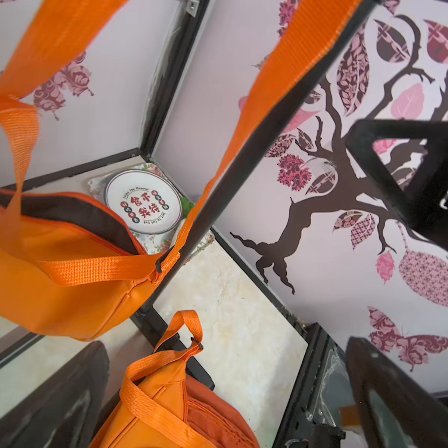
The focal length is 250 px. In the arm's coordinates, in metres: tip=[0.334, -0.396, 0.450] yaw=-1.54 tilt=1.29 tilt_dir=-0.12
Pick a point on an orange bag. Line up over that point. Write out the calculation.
Orange bag: pixel (170, 413)
Going straight down, the gripper lands: below the image
Offset right in the image ≈ 0.096 m
Offset up in the image ≈ 0.036 m
Image right, in the arm's axes = (cos(yaw), sin(yaw)) = (cos(-1.54), sin(-1.54)) = (0.031, -1.000)
Image up, in the arm's axes = (-sin(yaw), cos(yaw)) = (1.000, 0.031)
Move = offset right × image right + offset up × image up = 0.096 × (0.031, -1.000) + 0.036 × (1.000, 0.031) = (0.039, -0.095) m
Goal = tip + move = (0.334, -0.396) + (0.039, -0.095) = (0.373, -0.491) m
Length of the move = √(0.039² + (-0.095)²) = 0.103 m
Lined up before moving (within 0.02 m)? 0.103 ≥ 0.02, so no
